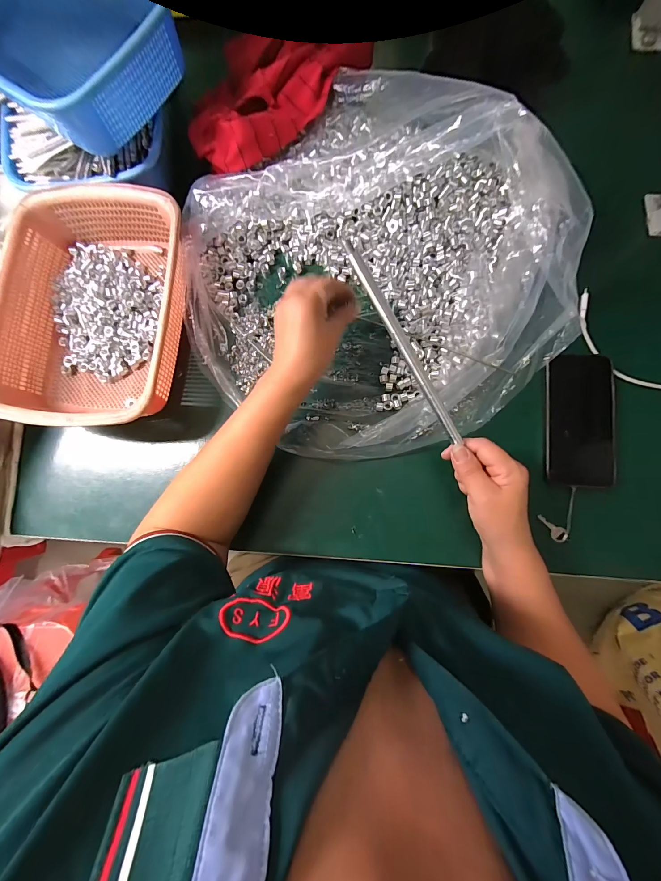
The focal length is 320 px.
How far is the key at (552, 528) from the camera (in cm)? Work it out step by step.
Edge pixels: (536, 518), (569, 535)
Actual size parallel to the image plane ≈ 4.3 cm
Apparent size = √((569 - 536)² + (535 - 518)²) = 37 px
Depth = focal length · actual size / apparent size = 320 · 4.3 / 37 = 37.2 cm
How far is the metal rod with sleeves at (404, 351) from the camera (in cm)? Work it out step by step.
Edge pixels: (346, 242), (460, 445)
Actual size parallel to the image plane ≈ 21.6 cm
Apparent size = √((460 - 346)² + (445 - 242)²) = 233 px
Depth = focal length · actual size / apparent size = 320 · 21.6 / 233 = 29.7 cm
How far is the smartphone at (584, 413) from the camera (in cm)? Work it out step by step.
Edge pixels: (580, 354), (580, 487)
Actual size parallel to the image plane ≈ 15.8 cm
Apparent size = 487 - 354 = 133 px
Depth = focal length · actual size / apparent size = 320 · 15.8 / 133 = 38.0 cm
